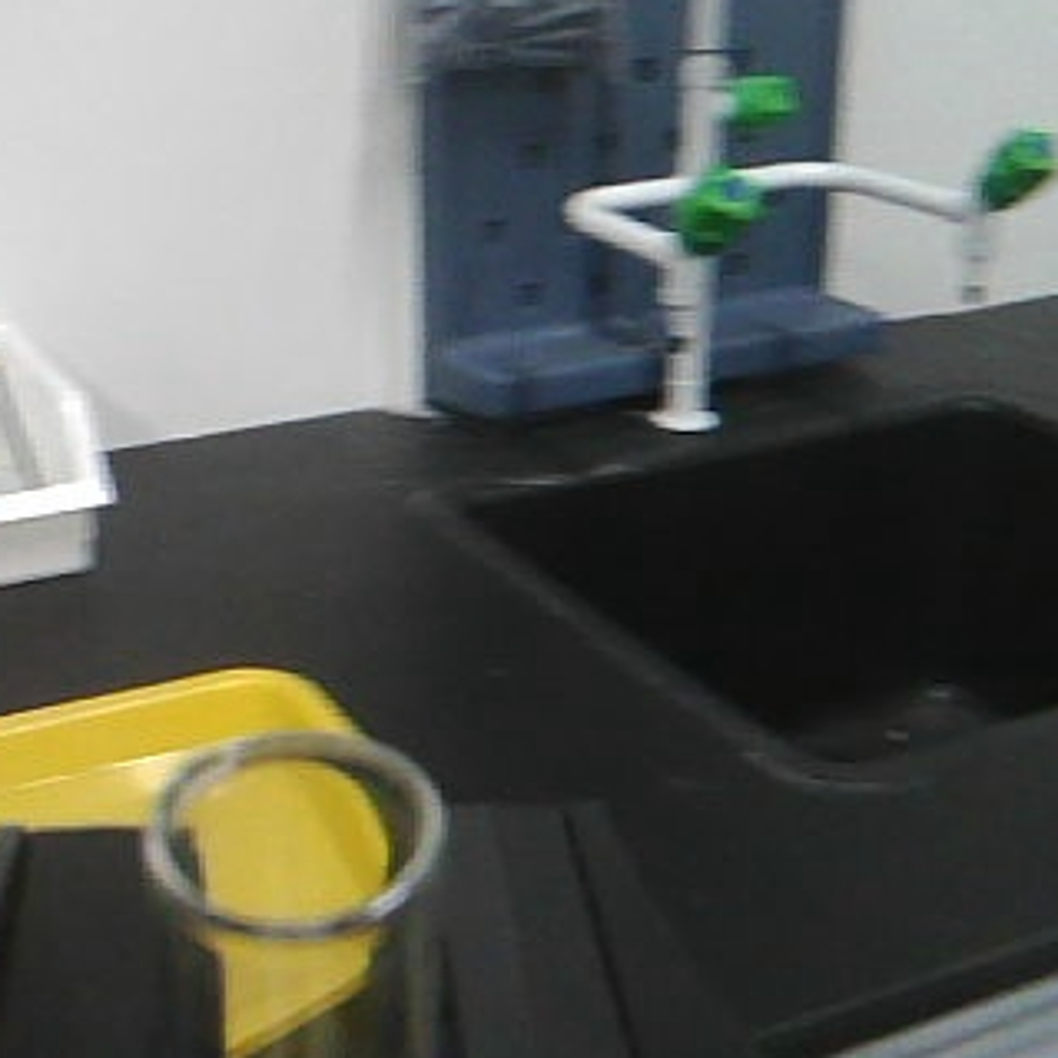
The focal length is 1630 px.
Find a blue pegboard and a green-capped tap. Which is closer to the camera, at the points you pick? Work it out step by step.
Blue pegboard: at (542, 316), depth ≈ 134.2 cm
Green-capped tap: at (727, 200), depth ≈ 98.3 cm
Compare the depths: 98.3 < 134.2
Closer to the camera: green-capped tap
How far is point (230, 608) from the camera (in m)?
0.996
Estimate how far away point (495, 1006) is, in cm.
9.8
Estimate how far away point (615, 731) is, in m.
0.856
